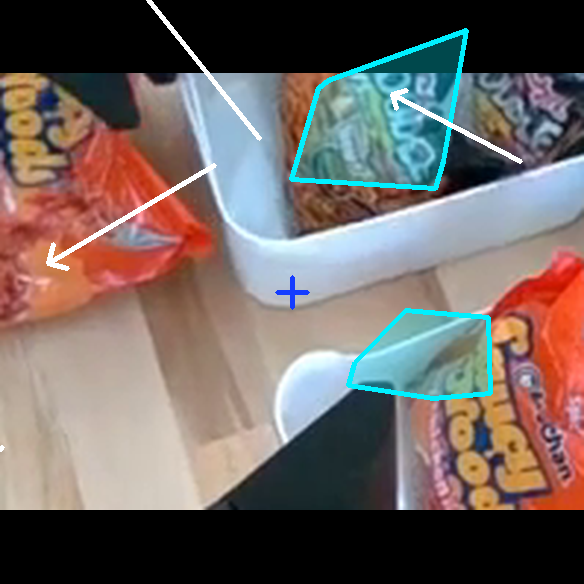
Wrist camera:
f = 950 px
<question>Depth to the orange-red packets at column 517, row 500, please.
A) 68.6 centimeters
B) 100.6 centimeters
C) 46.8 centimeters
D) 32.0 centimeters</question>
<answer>D</answer>
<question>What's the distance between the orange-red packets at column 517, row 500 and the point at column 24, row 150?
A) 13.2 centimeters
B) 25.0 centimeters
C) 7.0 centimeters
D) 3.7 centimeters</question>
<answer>B</answer>
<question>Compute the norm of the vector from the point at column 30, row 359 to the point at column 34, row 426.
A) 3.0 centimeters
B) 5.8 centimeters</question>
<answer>A</answer>
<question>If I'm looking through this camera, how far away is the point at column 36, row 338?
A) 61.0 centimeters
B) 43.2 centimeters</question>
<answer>B</answer>
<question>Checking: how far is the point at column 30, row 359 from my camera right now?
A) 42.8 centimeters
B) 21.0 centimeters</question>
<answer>A</answer>
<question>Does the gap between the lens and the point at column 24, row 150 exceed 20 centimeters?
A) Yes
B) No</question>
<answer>A</answer>
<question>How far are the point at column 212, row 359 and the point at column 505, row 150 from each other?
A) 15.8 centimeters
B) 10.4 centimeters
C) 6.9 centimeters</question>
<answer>A</answer>
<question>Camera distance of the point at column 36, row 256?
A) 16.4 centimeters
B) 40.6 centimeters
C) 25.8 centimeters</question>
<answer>B</answer>
